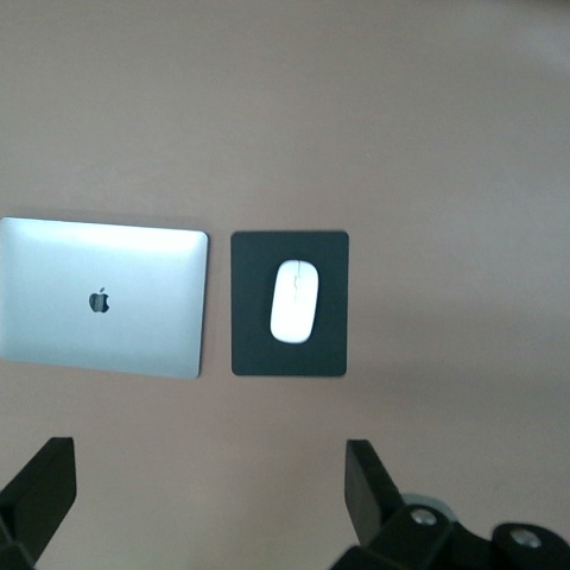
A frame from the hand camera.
The mouse measures 2.3in across.
At full length, the mouse measures close to 4.4in.
Going straight from the laptop near (x=57, y=297) to the mouse near (x=292, y=302) covers 13.3in.
